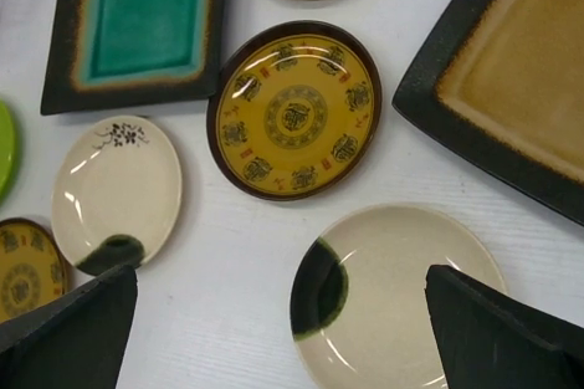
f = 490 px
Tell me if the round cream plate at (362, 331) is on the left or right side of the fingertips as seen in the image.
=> Right
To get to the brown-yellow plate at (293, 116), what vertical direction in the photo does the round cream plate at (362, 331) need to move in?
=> Up
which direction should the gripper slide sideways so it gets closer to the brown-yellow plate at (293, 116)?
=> Right
